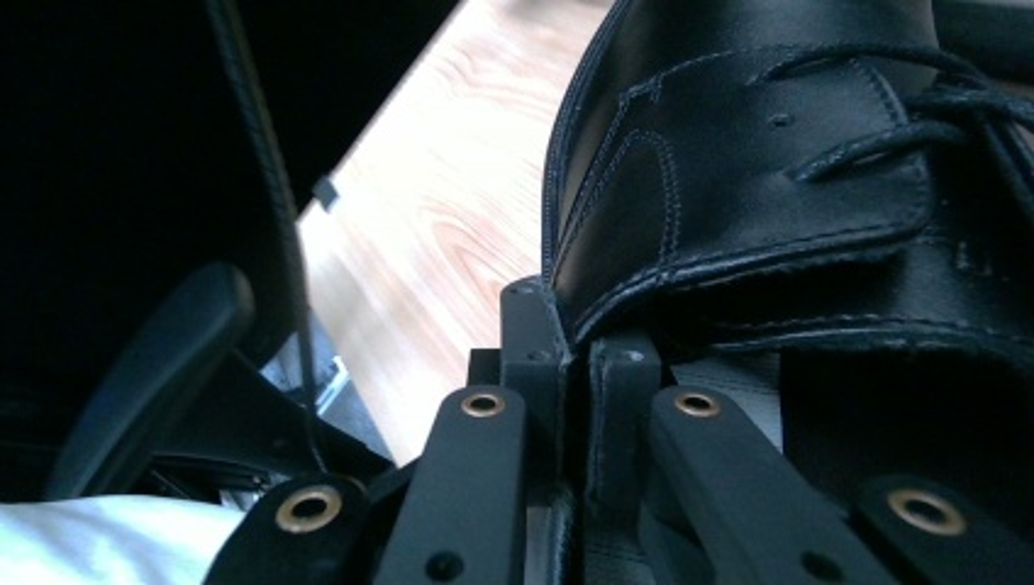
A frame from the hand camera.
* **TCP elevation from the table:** 158 mm
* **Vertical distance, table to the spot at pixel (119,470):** 89 mm
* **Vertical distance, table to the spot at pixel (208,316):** 90 mm
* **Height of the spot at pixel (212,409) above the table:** 43 mm
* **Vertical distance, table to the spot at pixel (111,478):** 90 mm
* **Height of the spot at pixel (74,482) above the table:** 103 mm
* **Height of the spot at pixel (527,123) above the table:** 0 mm
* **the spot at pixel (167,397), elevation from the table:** 89 mm
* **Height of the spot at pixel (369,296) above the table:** 0 mm
